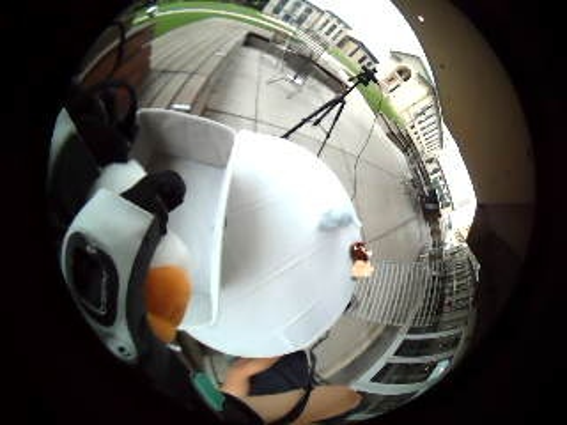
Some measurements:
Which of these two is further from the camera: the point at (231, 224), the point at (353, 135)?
the point at (353, 135)
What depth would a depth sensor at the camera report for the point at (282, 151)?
~51.1 centimetres
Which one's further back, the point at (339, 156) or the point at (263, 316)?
the point at (339, 156)
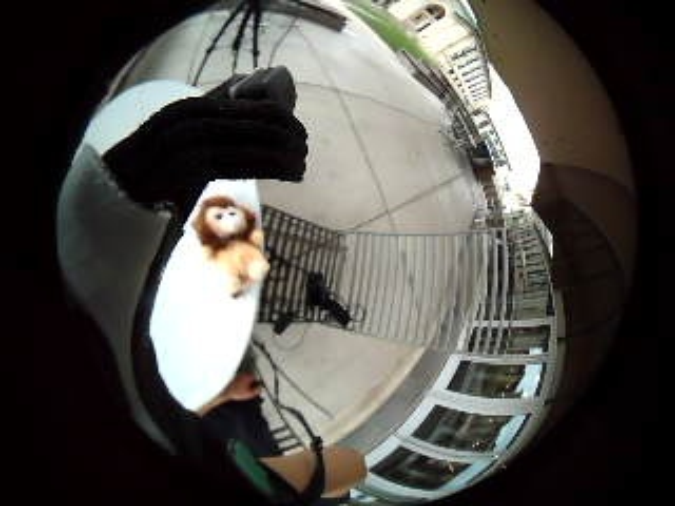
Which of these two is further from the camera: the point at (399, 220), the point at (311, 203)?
the point at (399, 220)
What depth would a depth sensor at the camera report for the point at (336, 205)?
~130.2 centimetres
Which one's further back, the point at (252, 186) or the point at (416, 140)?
the point at (416, 140)
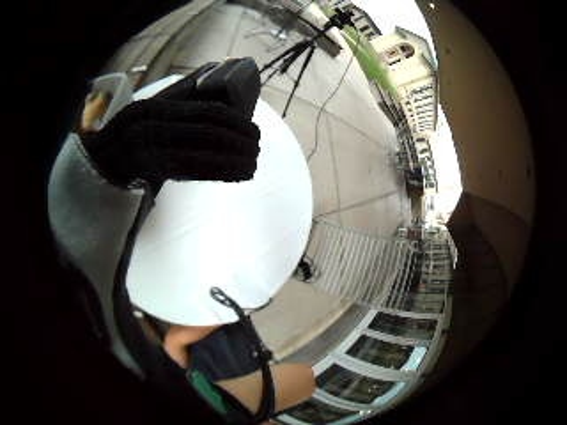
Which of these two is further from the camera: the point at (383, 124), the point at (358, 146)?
the point at (383, 124)
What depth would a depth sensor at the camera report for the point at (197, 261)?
~28.8 centimetres
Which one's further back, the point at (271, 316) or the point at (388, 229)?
the point at (388, 229)
